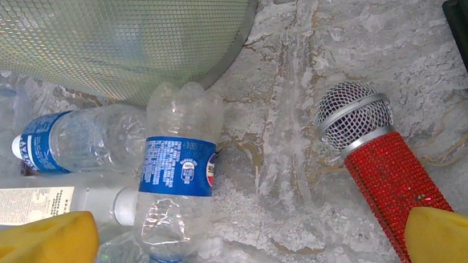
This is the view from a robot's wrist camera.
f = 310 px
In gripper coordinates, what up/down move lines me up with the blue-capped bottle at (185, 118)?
Go 3.5 centimeters down.
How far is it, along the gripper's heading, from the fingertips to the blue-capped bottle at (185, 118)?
Around 13.8 centimeters forward.
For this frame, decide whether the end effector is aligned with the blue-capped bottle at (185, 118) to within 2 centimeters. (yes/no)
No.
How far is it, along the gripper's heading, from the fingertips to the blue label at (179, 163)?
Around 11.8 centimeters to go.
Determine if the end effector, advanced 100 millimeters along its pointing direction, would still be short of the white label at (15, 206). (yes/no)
Yes.
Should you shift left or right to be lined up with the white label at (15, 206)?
I'm going with left.
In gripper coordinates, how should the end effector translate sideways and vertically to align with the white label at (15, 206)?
Shift 21.5 centimeters left and 13.2 centimeters down.
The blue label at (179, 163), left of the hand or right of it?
It's left for the blue label at (179, 163).
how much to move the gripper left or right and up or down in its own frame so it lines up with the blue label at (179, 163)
The gripper should go 5.1 centimeters left and 6.1 centimeters down.
